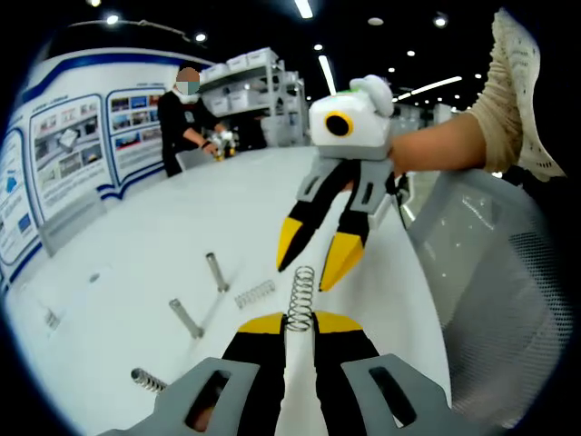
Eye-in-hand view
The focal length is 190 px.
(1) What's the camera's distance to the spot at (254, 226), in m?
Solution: 0.377 m.
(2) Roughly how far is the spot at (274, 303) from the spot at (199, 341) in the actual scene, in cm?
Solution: 10.0 cm.
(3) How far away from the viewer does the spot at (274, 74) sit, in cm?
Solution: 206.1 cm.
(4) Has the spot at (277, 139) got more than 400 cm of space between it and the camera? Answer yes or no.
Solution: No.
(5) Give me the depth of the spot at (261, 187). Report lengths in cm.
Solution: 60.3 cm.
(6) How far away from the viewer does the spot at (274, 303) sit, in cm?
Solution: 21.0 cm.
